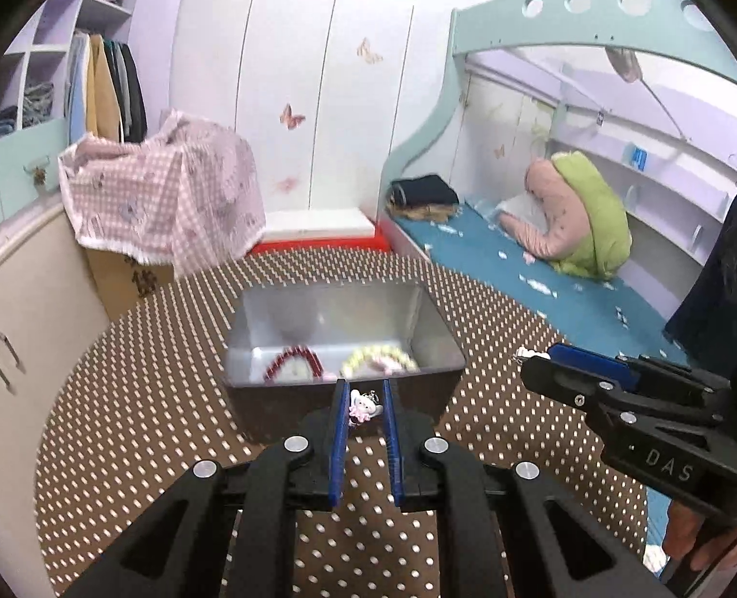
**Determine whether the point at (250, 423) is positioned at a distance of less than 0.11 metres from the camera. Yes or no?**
No.

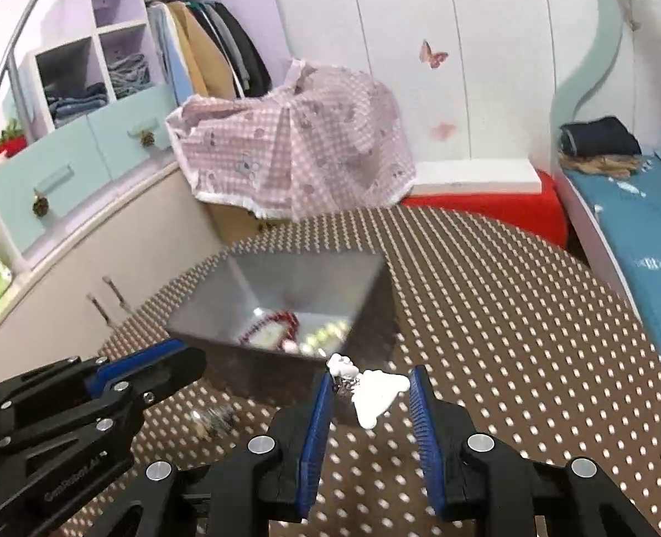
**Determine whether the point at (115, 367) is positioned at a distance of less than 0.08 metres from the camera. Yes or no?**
No.

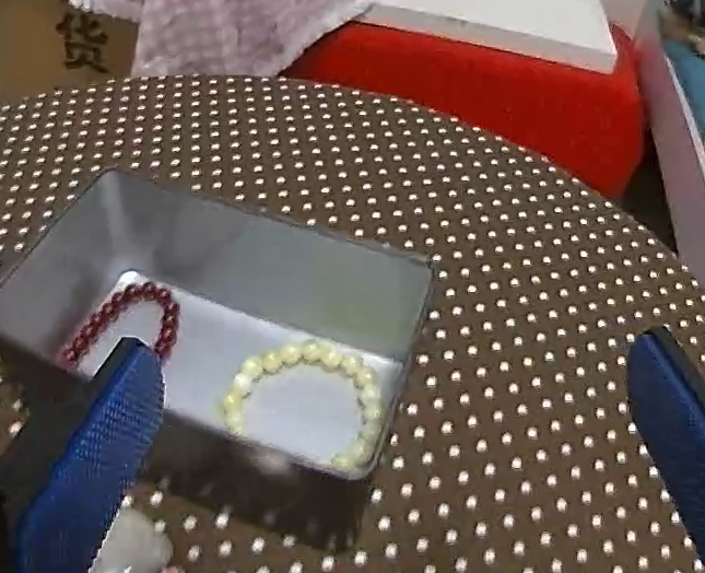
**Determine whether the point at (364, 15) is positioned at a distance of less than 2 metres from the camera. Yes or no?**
Yes.

